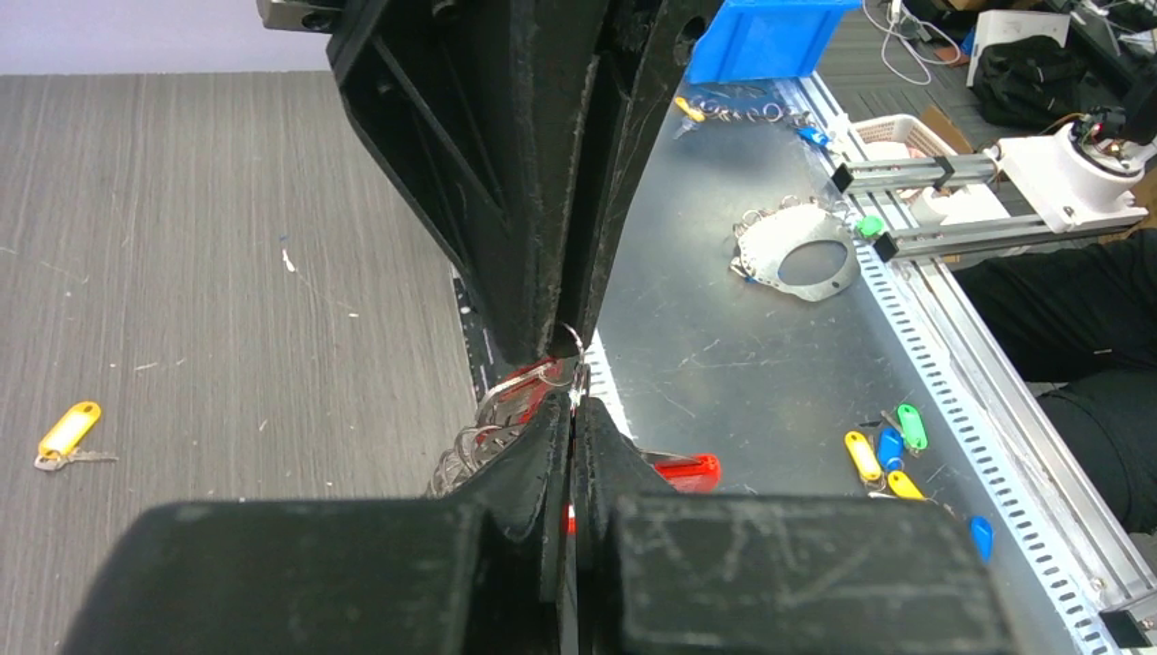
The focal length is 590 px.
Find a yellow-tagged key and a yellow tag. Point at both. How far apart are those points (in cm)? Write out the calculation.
Yellow-tagged key: at (857, 444), depth ≈ 56.4 cm
Yellow tag: at (57, 444), depth ≈ 44.7 cm
Gap in the image plane ≈ 66.7 cm
Depth gap = 56.4 − 44.7 = 11.7 cm
Total distance = √(gap in the image plane² + depth gap²) = √(66.7² + 11.7²) = 67.7 cm
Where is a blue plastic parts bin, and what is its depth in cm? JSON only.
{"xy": [764, 40], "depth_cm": 77.8}
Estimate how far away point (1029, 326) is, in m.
0.854
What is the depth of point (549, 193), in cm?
11.8
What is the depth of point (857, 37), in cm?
250.8
